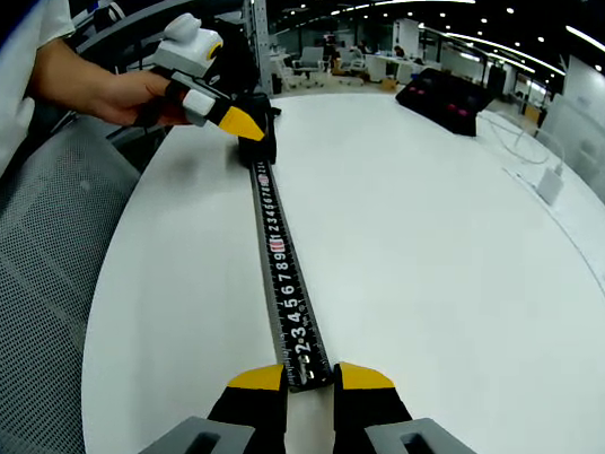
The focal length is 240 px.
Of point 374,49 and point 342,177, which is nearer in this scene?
point 342,177

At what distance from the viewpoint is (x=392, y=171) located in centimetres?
25.6

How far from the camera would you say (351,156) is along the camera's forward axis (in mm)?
279

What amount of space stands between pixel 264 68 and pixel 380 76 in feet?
11.88

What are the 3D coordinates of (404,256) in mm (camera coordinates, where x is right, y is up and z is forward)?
(79, -22, 173)

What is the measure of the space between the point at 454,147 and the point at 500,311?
28.0 cm

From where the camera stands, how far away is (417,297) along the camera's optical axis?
0.486 ft

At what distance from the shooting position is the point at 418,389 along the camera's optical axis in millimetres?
105

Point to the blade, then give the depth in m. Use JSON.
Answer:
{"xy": [282, 280], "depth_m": 0.154}

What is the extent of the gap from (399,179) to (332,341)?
0.19 metres

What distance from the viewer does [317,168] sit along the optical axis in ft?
0.86

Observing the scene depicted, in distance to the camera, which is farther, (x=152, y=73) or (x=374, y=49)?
(x=374, y=49)

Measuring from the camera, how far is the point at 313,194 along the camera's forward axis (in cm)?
22.8

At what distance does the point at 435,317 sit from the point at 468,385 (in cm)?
5.5

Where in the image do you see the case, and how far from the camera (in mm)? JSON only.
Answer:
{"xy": [268, 151], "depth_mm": 275}

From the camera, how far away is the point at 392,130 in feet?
1.12

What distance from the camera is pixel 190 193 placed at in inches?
9.78

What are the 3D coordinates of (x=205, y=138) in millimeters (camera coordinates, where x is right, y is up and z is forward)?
(-178, 165, 395)

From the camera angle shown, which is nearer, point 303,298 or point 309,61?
point 303,298
